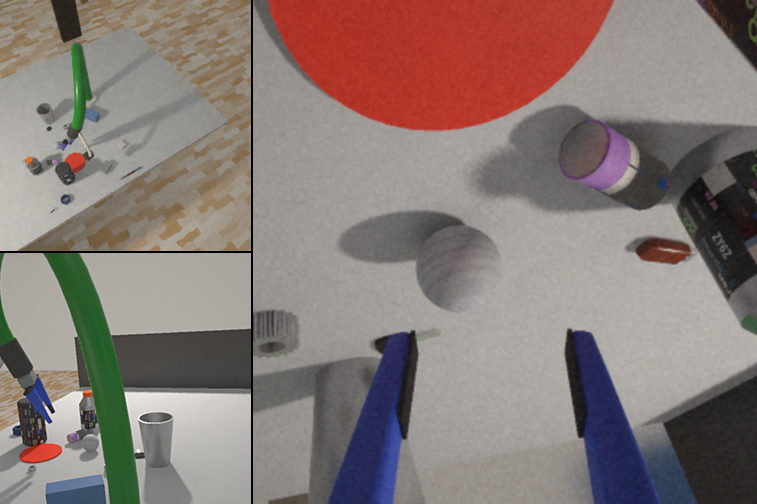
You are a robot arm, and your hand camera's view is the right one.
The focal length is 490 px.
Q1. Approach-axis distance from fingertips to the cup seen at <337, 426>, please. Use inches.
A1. Approximately 3.7 in.

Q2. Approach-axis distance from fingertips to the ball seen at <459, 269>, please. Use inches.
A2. Approximately 3.2 in.

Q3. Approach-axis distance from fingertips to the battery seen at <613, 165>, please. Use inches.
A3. Approximately 3.5 in.

